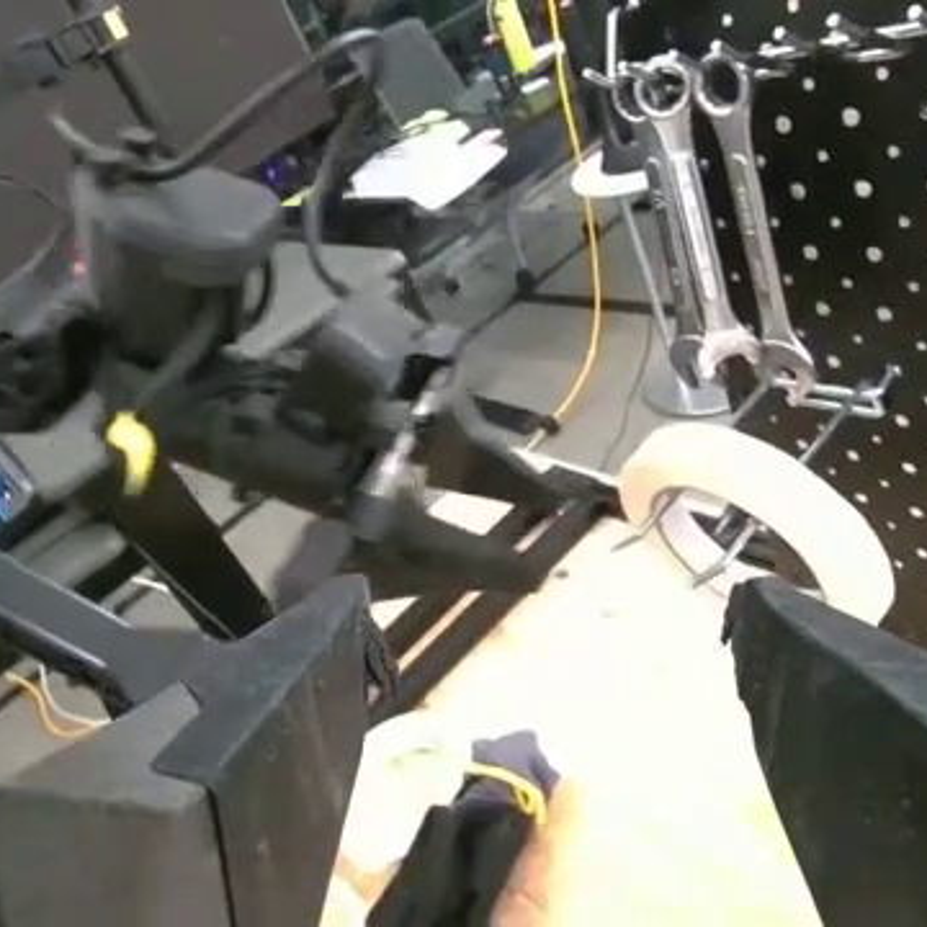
Q1. Lateral offset direction of the wrenches at (688,191) relative to the TCP: left or right?
A1. Confirmed: right.

Q2. How far ahead, along the approach direction, is the wrenches at (688,191) from the gripper fingers? Use mm.
A2. Around 214 mm to go.

Q3. In the tool frame, what's the up-or-down component of the offset to the wrenches at (688,191) from the tool axis? Use mm.
A3. Move 43 mm up.

